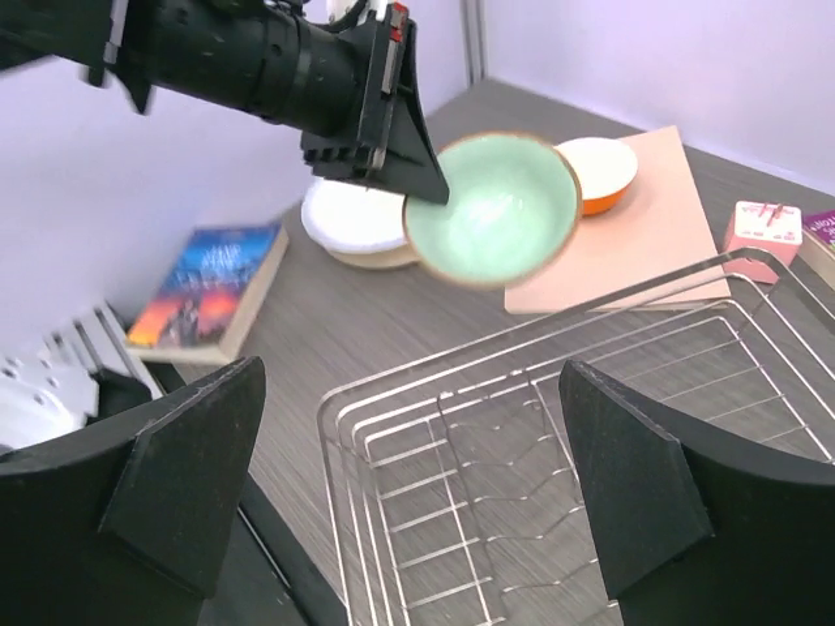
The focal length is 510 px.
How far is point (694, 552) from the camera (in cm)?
7.8
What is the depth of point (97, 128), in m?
0.587
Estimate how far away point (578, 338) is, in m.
0.544
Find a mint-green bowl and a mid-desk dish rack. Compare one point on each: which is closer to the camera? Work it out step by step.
Mint-green bowl: pixel (512, 214), depth ≈ 36.6 cm
Mid-desk dish rack: pixel (459, 521), depth ≈ 45.0 cm
Comparison: 36.6 < 45.0
Closer: mint-green bowl
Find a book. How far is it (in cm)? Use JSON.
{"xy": [198, 318], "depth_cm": 62.0}
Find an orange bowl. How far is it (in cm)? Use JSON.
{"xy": [604, 163], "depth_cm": 66.5}
